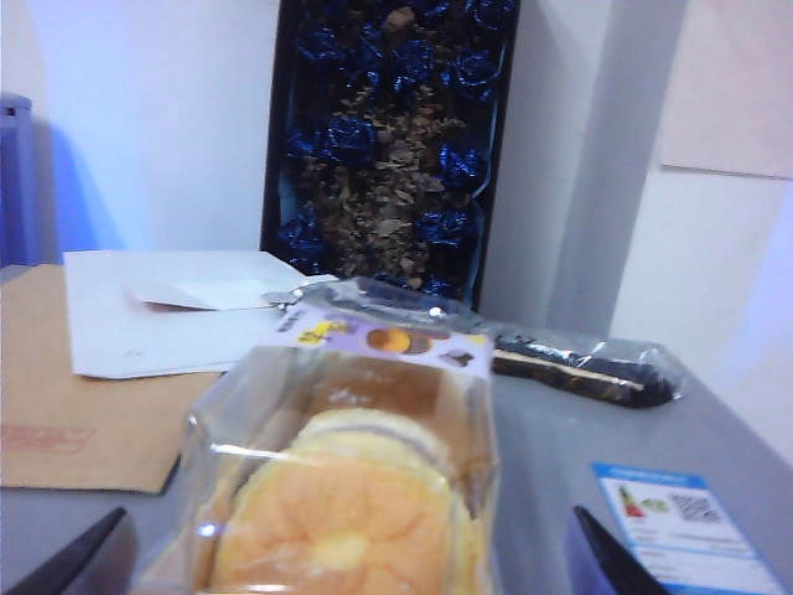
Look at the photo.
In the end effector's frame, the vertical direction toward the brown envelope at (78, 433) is down.
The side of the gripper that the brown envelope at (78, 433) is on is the left.
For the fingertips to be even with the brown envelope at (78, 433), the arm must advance 8 centimeters.
